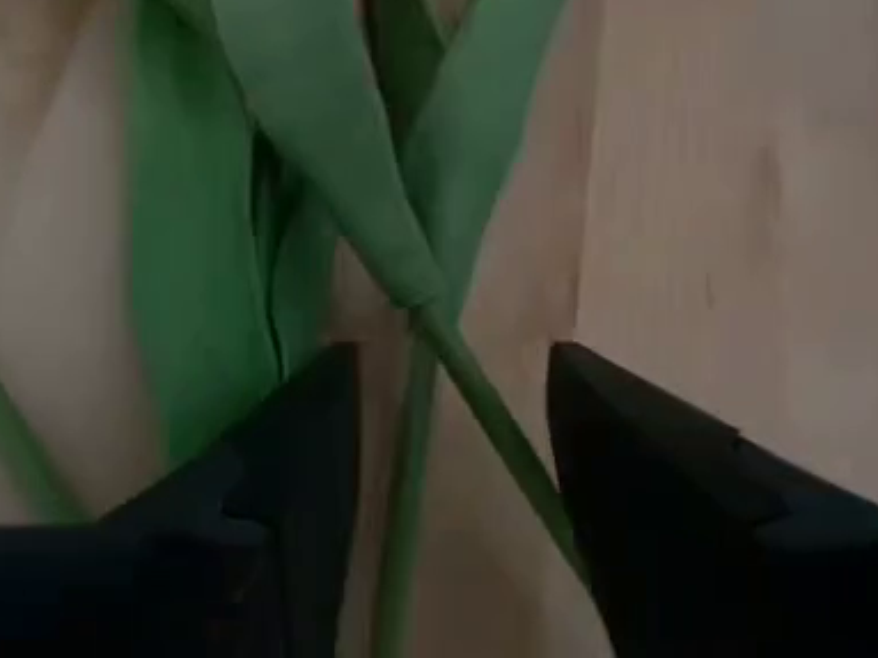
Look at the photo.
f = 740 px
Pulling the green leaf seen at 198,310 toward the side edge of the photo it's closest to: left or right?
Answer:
left
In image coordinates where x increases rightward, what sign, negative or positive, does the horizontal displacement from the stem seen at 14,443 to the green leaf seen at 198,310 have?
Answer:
positive
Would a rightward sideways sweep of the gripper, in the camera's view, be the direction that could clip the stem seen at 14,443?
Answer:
no
